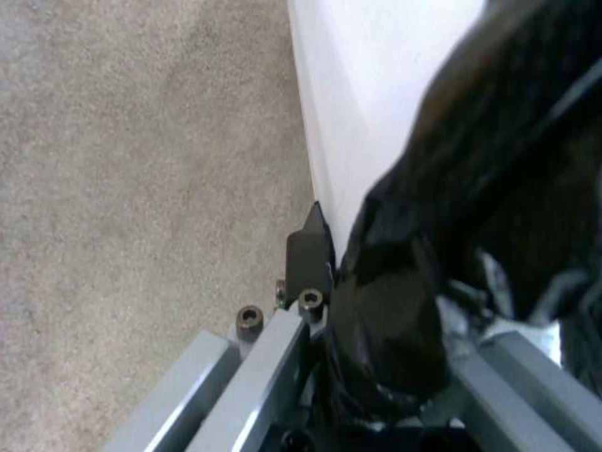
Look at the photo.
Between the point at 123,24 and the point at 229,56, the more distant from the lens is the point at 229,56.
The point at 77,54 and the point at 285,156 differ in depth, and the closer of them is the point at 77,54.
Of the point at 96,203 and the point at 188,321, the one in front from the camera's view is the point at 96,203.
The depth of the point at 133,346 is 269 mm.
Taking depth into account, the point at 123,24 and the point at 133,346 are 210 mm apart.
